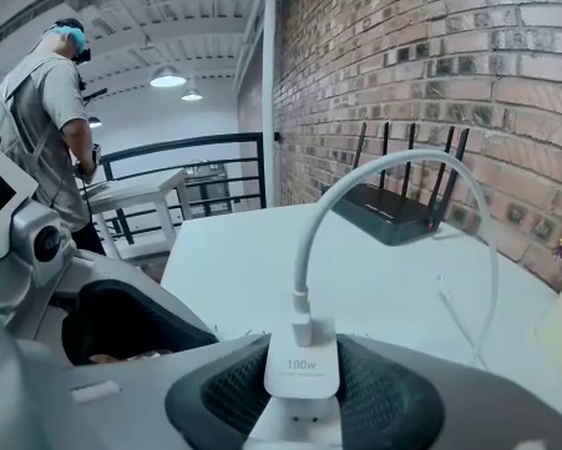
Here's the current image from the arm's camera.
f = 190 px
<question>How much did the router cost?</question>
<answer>I can't tell the router's price from the photo.</answer>
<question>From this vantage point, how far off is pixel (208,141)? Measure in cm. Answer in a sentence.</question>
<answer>Its depth is about 150.4 cm.</answer>
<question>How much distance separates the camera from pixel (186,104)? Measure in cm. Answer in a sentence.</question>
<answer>Pixel (186,104) sits about 392.9 cm away.</answer>
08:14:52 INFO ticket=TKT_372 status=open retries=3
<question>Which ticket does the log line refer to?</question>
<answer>The log line refers to ticket TKT_372.</answer>
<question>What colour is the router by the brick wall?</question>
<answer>Black</answer>
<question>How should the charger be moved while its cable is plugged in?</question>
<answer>Hold its body, don't tug the cable</answer>
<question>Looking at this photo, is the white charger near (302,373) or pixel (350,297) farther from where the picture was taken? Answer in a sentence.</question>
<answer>I'd go with pixel (350,297).</answer>
